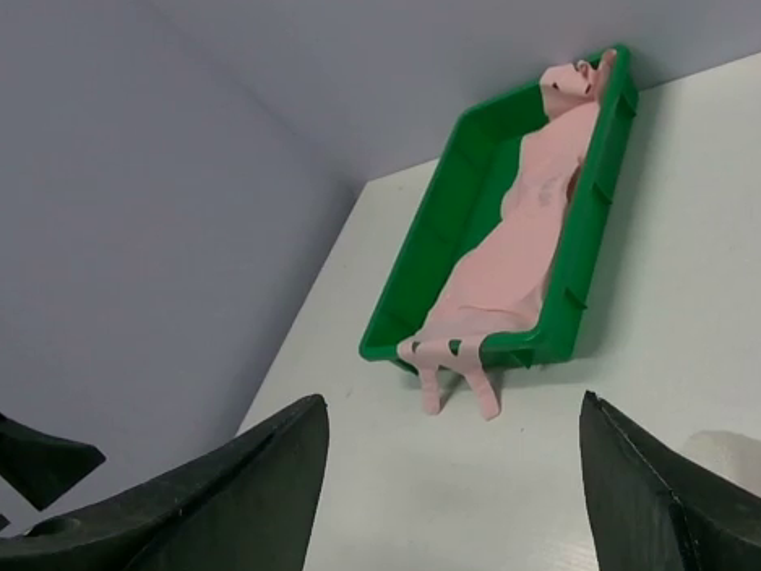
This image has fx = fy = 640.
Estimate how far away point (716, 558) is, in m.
0.066
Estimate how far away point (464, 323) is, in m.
0.622
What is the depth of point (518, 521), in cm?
50.9
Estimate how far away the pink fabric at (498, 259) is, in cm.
69.7
